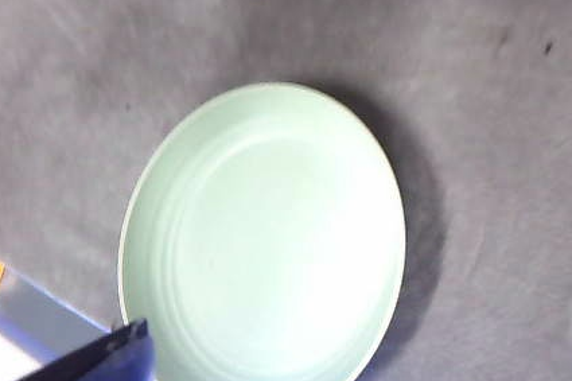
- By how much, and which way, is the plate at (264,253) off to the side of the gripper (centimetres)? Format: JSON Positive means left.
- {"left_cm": 6.1}
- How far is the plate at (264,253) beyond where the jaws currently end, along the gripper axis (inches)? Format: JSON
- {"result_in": 8.5}
